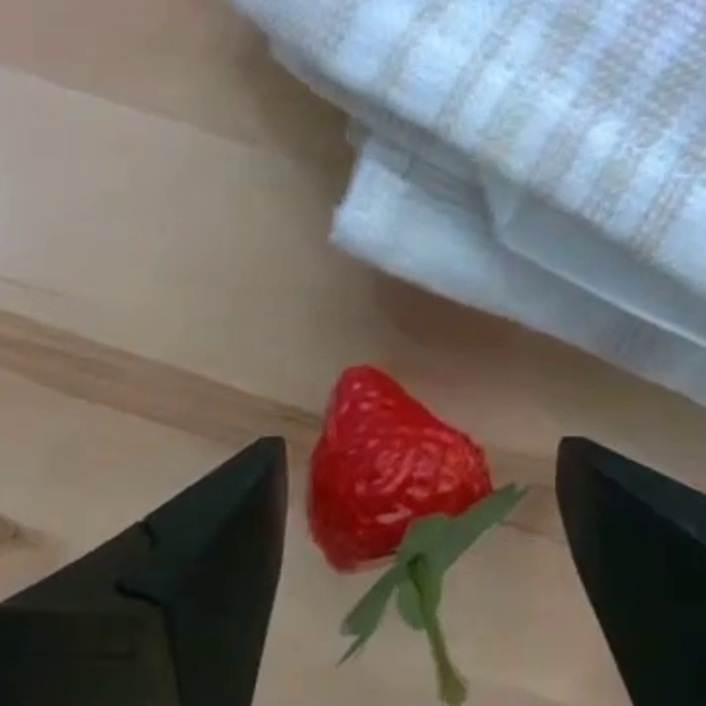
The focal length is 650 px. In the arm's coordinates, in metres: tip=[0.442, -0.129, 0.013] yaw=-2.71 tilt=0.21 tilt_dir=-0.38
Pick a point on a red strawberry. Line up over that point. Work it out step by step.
Red strawberry: pixel (395, 465)
Going straight down, the gripper lands at: (439, 464)
Gap right in the image ≈ -0.007 m
Gap up in the image ≈ 0.002 m
Image right, in the arm's axes = (cos(yaw), sin(yaw)) = (cos(-2.71), sin(-2.71)) = (-0.908, -0.418)
Image up, in the arm's axes = (-sin(yaw), cos(yaw)) = (0.418, -0.908)
Move = gap right · image right + gap up · image up = -0.007 · (-0.908, -0.418) + 0.002 · (0.418, -0.908) = (0.007, 0.001) m
New position = tip + move = (0.442, -0.129) + (0.007, 0.001) = (0.449, -0.128) m
Distance to move = √(0.007² + 0.001²) = 0.007 m
Lined up before the move (within 0.02 m)? 0.007 < 0.02, so yes
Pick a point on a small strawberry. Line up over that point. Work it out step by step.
Small strawberry: pixel (405, 504)
Going straight down, the gripper lands at: (439, 464)
Gap right in the image ≈ -0.005 m
Gap up in the image ≈ -0.003 m
Image right, in the arm's axes = (cos(yaw), sin(yaw)) = (cos(-2.71), sin(-2.71)) = (-0.908, -0.418)
Image up, in the arm's axes = (-sin(yaw), cos(yaw)) = (0.418, -0.908)
Move = gap right · image right + gap up · image up = -0.005 · (-0.908, -0.418) + (-0.003) · (0.418, -0.908) = (0.003, 0.005) m
New position = tip + move = (0.442, -0.129) + (0.003, 0.005) = (0.445, -0.124) m
Distance to move = √(0.003² + 0.005²) = 0.006 m
Lined up before the move (within 0.02 m)? 0.006 < 0.02, so yes
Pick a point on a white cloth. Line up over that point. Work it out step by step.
White cloth: pixel (691, 179)
Going straight down, the gripper lands at: (439, 464)
Gap right in the image ≈ 0.034 m
Gap up in the image ≈ 0.046 m
Image right, in the arm's axes = (cos(yaw), sin(yaw)) = (cos(-2.71), sin(-2.71)) = (-0.908, -0.418)
Image up, in the arm's axes = (-sin(yaw), cos(yaw)) = (0.418, -0.908)
Move = gap right · image right + gap up · image up = 0.034 · (-0.908, -0.418) + 0.046 · (0.418, -0.908) = (-0.012, -0.056) m
New position = tip + move = (0.442, -0.129) + (-0.012, -0.056) = (0.430, -0.185) m
Distance to move = √((-0.012)² + (-0.056)²) = 0.057 m
Lined up before the move (within 0.02 m)? 0.057 ≥ 0.02, so no
